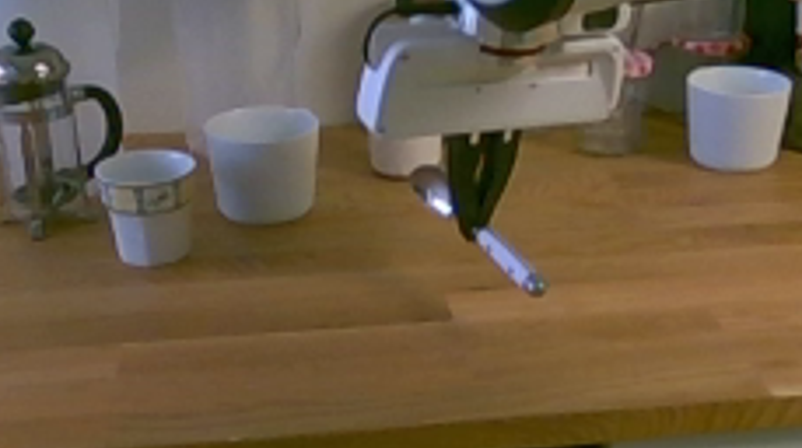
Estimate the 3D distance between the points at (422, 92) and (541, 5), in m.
0.184
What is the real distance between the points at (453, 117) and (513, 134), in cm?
5.9
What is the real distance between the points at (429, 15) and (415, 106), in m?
0.064
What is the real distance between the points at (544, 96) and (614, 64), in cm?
5.6
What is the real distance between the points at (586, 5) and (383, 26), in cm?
17.2
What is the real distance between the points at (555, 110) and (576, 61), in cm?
3.9
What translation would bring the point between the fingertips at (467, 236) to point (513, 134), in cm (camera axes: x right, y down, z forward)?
3.2, -7.3, -4.9
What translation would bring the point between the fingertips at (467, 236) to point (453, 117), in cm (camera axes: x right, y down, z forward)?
-1.2, -8.1, -8.7
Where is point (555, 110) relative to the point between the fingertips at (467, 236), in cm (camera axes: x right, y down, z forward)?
6.3, -9.0, -5.4
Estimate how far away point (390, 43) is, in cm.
95.1
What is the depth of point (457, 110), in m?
0.993
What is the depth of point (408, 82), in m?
0.964
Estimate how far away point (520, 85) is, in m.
1.003
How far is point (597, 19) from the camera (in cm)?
98.1
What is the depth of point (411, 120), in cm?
98.2
